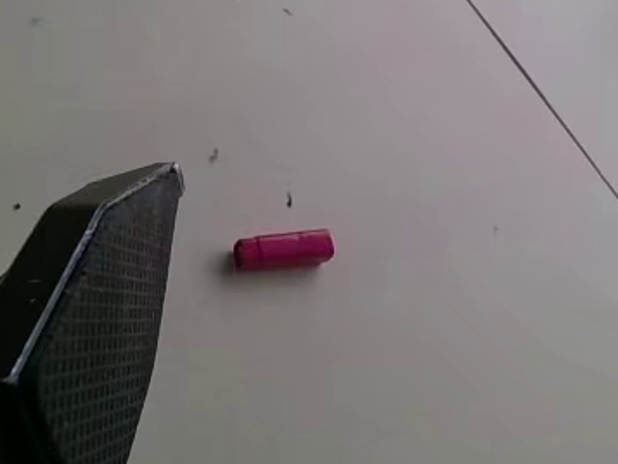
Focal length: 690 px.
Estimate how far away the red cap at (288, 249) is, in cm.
23.5
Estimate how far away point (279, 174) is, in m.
0.24
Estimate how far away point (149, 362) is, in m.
0.09
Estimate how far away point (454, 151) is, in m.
0.28
